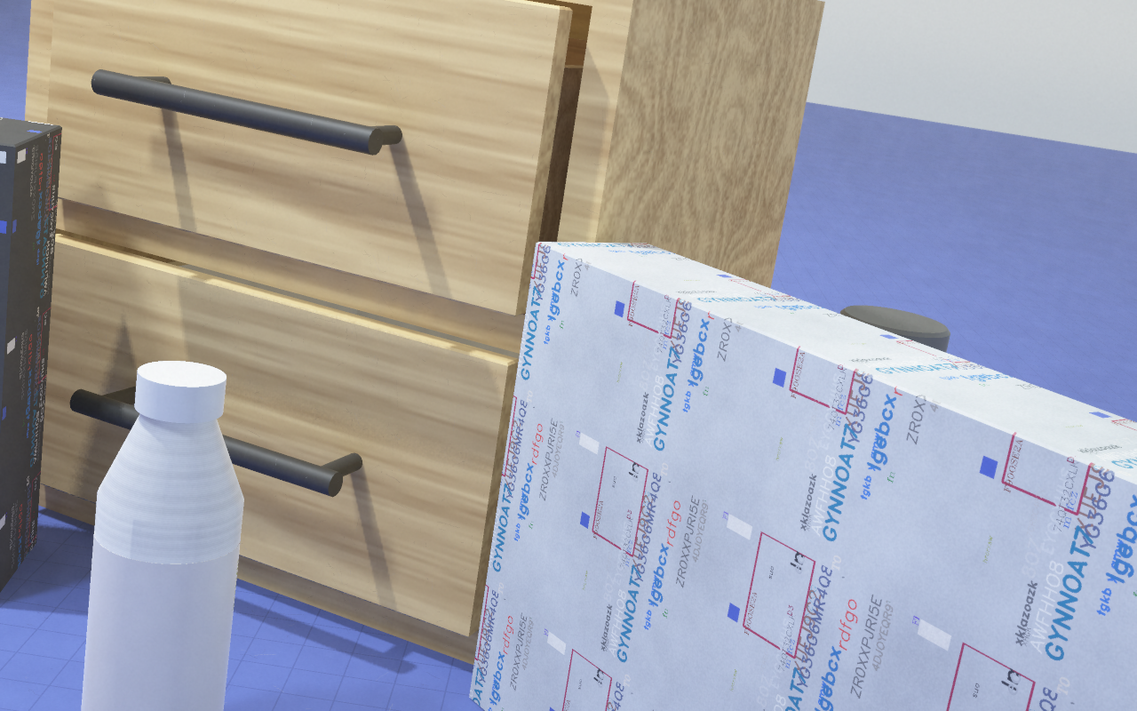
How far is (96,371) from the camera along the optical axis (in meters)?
0.698

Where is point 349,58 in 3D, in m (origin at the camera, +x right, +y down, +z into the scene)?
(-0.092, -0.125, 0.609)

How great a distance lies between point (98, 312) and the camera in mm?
691

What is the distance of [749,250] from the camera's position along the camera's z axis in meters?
0.789

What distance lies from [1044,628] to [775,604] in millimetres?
101

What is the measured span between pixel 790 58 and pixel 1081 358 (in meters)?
0.857

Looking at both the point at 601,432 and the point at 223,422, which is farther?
the point at 223,422

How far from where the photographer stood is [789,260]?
1.814 metres

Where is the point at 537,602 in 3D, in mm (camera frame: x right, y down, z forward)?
(-12, 98, 577)

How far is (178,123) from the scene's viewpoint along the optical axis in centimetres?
65.2

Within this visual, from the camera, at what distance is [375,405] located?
63.3cm

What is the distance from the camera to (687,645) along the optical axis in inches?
19.98

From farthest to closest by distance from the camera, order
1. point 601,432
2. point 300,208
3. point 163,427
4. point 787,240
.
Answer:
point 787,240 > point 300,208 > point 601,432 > point 163,427

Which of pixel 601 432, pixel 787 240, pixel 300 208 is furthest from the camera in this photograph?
pixel 787 240

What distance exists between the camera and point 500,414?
607 mm

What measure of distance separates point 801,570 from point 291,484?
281 mm

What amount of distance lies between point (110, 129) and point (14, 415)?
0.139 metres

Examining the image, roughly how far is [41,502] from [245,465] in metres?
0.180

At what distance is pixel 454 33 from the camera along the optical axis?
0.586 metres

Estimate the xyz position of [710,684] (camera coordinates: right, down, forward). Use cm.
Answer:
(4.9, 11.3, 49.9)

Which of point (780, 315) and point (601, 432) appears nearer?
point (780, 315)

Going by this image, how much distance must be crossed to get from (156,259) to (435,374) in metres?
0.251

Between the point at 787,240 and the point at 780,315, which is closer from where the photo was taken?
the point at 780,315
